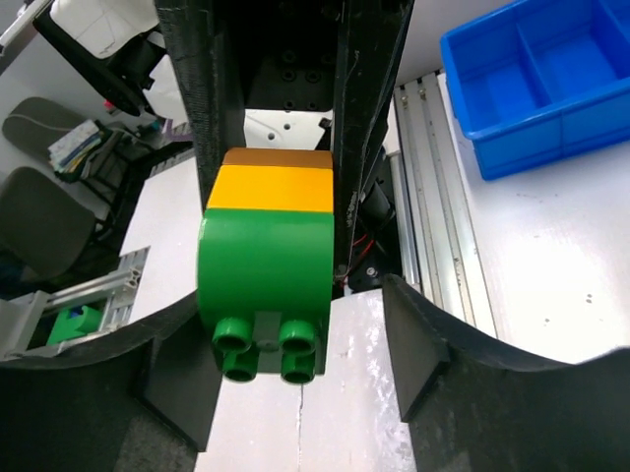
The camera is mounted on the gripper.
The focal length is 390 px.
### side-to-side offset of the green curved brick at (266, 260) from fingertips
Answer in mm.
Left 7 millimetres.

